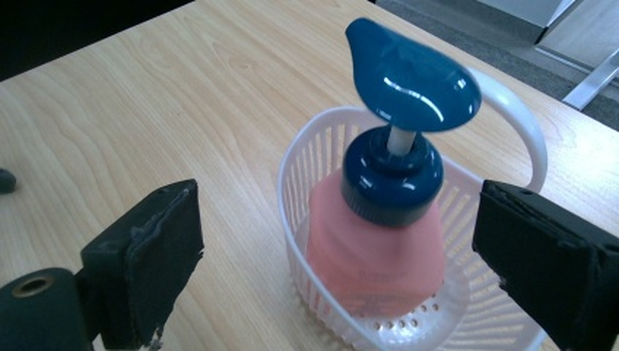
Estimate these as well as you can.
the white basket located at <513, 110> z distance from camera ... 120mm
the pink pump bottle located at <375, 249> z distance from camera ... 128mm
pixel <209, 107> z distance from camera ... 321mm
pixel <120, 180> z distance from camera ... 275mm
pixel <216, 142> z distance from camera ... 295mm
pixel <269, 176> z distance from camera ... 273mm
